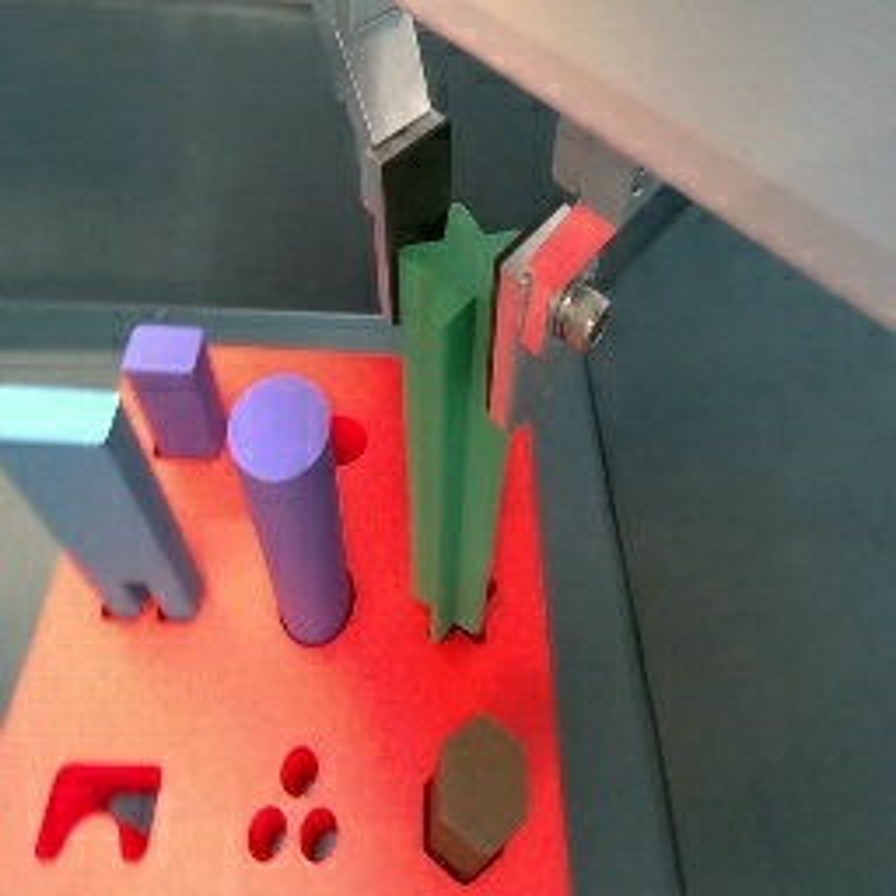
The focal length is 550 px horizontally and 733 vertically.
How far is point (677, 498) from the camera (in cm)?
31.3
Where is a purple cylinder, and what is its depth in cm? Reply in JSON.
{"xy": [278, 435], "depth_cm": 17.3}
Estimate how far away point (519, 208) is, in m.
0.371
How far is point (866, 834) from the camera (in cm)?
21.2
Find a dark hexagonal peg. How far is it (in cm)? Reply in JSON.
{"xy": [477, 799], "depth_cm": 17.6}
